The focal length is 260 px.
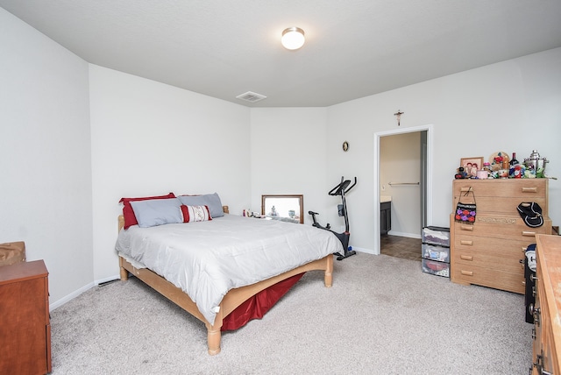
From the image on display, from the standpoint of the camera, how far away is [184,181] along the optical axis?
150 inches

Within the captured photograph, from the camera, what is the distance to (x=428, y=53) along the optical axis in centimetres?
276

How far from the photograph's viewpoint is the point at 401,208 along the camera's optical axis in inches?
217

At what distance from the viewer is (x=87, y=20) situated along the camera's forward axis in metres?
2.19

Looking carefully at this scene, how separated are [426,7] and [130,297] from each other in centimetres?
379

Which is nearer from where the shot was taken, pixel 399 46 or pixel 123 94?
pixel 399 46

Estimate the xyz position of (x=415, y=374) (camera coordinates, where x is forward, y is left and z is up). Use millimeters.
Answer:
(1569, -829, -1146)

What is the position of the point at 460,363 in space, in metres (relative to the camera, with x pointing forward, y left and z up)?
(1.67, -1.17, -1.14)

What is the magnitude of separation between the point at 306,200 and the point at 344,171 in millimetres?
868

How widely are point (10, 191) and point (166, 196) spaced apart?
151 centimetres

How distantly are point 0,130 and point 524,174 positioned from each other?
486 cm

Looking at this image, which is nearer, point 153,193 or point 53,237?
point 53,237

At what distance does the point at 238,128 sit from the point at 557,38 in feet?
13.4

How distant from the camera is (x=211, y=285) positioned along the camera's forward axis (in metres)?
1.75

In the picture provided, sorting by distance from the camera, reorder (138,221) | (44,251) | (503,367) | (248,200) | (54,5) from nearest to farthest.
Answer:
(503,367) → (54,5) → (44,251) → (138,221) → (248,200)

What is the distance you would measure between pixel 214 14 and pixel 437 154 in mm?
3192

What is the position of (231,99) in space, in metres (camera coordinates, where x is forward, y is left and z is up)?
(4.27, 0.81, 1.47)

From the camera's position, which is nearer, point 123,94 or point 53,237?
point 53,237

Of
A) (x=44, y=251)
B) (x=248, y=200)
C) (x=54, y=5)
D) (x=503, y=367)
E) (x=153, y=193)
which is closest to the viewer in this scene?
(x=503, y=367)

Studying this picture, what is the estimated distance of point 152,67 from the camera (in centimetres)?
307

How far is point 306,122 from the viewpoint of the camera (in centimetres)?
475

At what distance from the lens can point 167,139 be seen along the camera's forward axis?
3621 millimetres

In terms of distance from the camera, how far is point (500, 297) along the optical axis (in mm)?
2566
